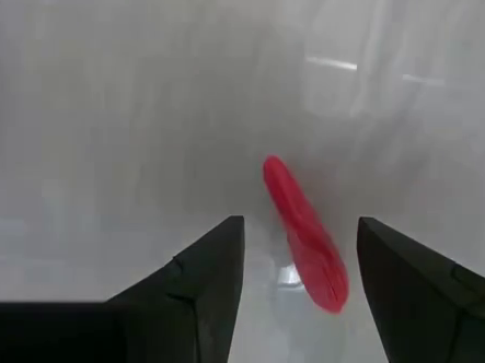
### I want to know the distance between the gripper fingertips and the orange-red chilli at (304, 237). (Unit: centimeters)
Close to 0.5 cm.

